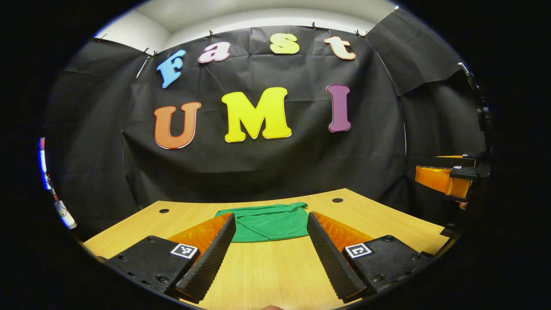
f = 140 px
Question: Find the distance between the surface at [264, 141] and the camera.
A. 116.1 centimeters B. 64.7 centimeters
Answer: B

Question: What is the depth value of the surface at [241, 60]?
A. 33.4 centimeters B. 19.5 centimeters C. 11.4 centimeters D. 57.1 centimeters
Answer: D

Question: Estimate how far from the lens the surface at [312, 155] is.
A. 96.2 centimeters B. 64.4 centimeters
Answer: B

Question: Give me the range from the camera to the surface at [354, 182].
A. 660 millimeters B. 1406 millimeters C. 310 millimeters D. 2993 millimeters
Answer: A

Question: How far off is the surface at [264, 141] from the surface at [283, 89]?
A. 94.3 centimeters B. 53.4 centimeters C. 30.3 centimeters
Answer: C

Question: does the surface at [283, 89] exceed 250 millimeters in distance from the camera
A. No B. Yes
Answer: B

